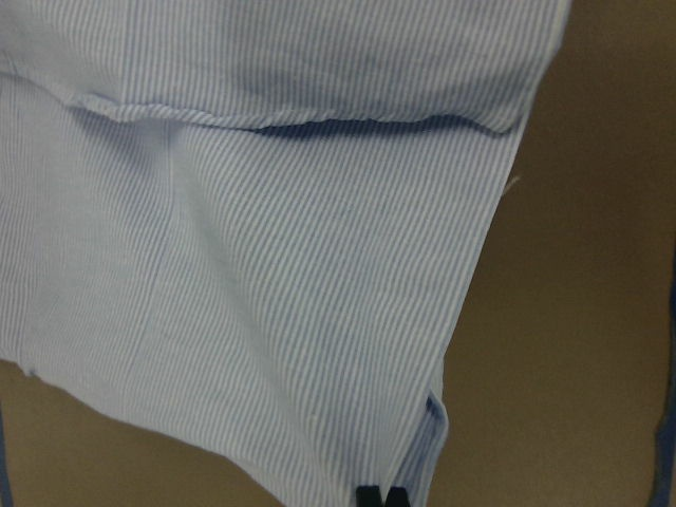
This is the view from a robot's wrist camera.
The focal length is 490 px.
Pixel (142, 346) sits 238 millimeters from the camera.
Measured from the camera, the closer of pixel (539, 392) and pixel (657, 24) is pixel (657, 24).
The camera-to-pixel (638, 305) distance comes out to 222 millimeters.
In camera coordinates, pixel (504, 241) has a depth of 231 millimeters.
